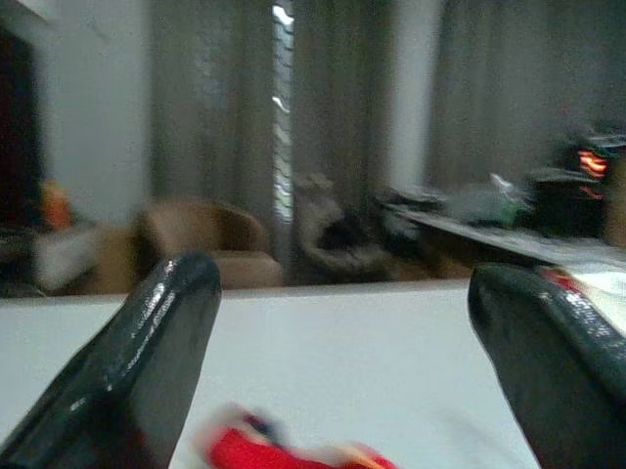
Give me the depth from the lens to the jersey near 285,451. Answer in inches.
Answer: I'd estimate 11.1 in.
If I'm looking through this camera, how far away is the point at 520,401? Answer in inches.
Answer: Around 3.2 in.
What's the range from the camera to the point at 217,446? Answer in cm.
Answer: It's about 28.7 cm away.
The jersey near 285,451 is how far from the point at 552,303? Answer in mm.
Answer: I get 262 mm.
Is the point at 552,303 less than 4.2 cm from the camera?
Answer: no
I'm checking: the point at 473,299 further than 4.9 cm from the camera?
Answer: yes
